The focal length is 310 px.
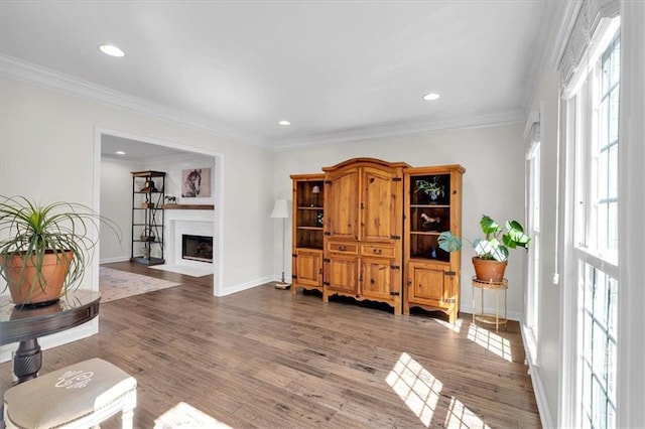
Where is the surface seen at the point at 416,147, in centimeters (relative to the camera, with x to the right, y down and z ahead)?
(133, -95, 440)

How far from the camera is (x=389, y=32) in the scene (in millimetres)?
2174

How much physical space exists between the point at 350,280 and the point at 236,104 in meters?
2.68

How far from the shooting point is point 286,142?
5.49 meters

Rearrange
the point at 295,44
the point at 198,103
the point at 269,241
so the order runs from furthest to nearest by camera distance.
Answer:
the point at 269,241 > the point at 198,103 > the point at 295,44

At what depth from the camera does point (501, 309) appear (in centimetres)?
390

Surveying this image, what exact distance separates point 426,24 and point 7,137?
3487 millimetres

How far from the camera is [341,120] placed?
4.24 meters

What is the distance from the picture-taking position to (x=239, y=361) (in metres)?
2.71

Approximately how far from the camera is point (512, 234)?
2.99 m

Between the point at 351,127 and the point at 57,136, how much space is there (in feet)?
11.2

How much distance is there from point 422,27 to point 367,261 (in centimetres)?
275

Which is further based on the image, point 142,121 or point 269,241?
point 269,241

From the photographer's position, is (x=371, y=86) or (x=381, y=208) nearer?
(x=371, y=86)

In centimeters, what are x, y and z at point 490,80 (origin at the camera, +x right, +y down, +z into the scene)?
(157, -126, 291)

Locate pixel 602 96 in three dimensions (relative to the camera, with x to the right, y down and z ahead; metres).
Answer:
(1.15, -0.49, 1.28)

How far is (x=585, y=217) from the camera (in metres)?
1.45

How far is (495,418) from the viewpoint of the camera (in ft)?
6.48

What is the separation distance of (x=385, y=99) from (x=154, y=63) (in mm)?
2277

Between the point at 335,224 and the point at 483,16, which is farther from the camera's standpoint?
the point at 335,224

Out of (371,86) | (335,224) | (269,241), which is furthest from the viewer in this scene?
(269,241)

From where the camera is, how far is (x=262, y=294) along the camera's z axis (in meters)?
4.80

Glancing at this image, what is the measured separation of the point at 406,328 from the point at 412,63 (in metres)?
2.70
